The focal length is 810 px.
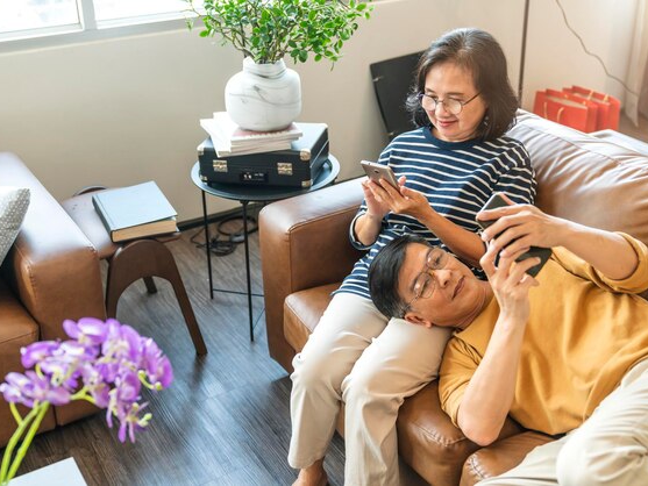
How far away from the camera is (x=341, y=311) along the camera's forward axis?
1975mm

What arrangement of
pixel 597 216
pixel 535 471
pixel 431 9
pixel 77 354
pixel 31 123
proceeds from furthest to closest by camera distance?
pixel 431 9 → pixel 31 123 → pixel 597 216 → pixel 535 471 → pixel 77 354

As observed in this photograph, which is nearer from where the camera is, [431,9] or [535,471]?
[535,471]

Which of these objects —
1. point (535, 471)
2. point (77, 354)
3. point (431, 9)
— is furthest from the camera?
point (431, 9)

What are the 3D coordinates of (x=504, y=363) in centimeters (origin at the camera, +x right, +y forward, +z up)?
(35, 157, -23)

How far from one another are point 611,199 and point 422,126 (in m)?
0.53

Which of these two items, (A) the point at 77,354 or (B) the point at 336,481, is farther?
(B) the point at 336,481

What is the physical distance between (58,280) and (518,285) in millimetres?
1168

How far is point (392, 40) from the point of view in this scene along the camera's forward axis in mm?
3550

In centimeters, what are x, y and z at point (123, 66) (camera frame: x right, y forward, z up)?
(-74, 299, 65)

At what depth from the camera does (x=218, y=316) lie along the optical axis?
279 cm

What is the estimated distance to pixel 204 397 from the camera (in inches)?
94.2

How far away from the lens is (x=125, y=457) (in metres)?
2.16

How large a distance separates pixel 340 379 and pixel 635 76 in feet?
10.5

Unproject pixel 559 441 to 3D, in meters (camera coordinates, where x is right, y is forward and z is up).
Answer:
(0.46, 1.58, -0.39)

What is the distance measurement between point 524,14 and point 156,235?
2349 millimetres

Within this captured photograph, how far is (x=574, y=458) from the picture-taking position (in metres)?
1.42

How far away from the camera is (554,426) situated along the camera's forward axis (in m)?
1.63

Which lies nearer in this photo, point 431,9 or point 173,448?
point 173,448

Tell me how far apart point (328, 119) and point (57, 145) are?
1.15 meters

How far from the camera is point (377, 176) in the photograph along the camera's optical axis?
6.28ft

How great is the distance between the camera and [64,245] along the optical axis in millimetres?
2088

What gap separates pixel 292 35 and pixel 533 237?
43.6 inches
